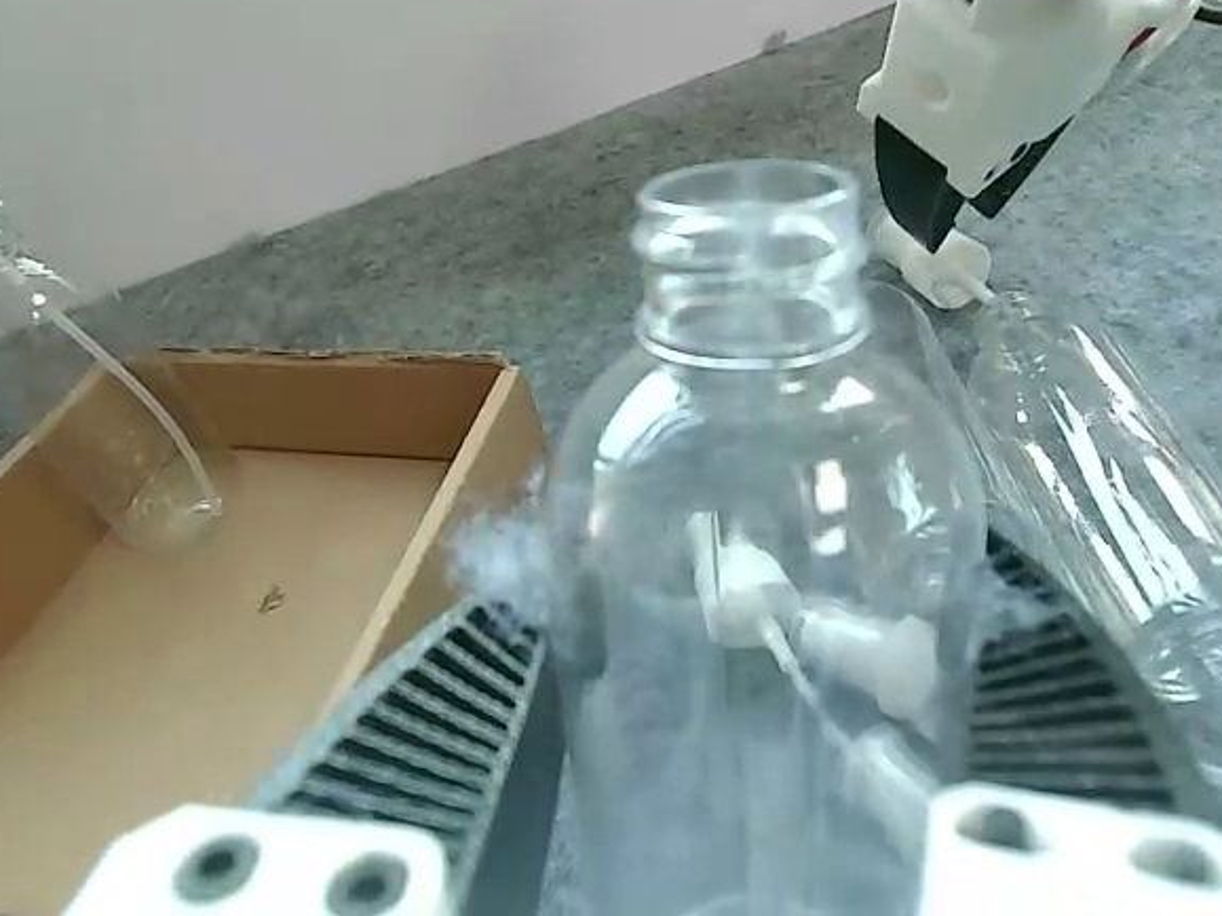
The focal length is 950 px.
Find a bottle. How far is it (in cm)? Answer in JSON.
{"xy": [129, 446], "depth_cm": 27.8}
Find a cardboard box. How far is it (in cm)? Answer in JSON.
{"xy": [140, 682], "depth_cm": 25.8}
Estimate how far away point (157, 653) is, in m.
0.265
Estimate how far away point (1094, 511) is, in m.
0.235
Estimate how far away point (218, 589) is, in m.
0.277
